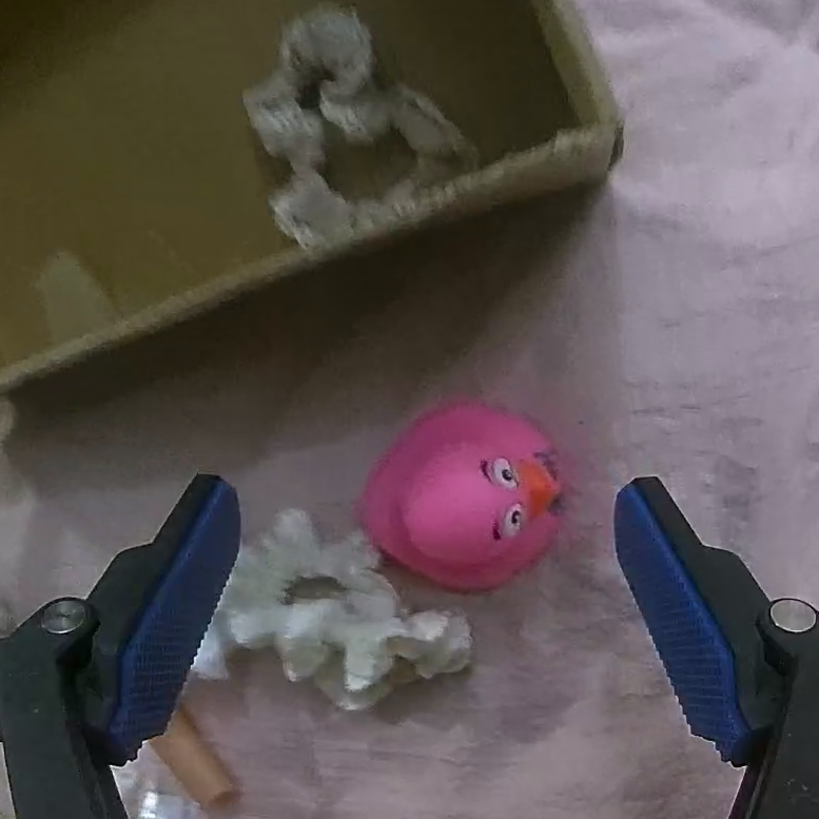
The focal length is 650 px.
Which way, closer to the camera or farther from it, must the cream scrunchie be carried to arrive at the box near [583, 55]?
closer
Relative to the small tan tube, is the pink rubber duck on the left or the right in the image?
right
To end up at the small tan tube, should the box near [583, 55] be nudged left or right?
left
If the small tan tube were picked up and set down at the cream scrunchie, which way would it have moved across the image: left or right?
right
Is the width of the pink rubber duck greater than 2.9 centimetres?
yes
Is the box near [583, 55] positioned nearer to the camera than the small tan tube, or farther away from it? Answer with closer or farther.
closer
